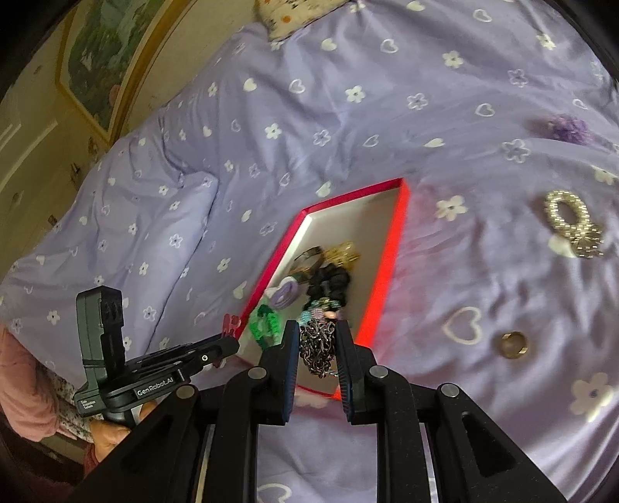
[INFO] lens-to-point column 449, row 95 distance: 13.0 inches.
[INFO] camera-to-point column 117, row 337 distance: 6.5 inches.
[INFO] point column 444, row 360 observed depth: 6.3 inches.
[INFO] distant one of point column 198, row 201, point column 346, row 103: Point column 198, row 201.
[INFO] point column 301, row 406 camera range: 7.6 inches.
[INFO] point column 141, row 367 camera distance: 6.7 inches.
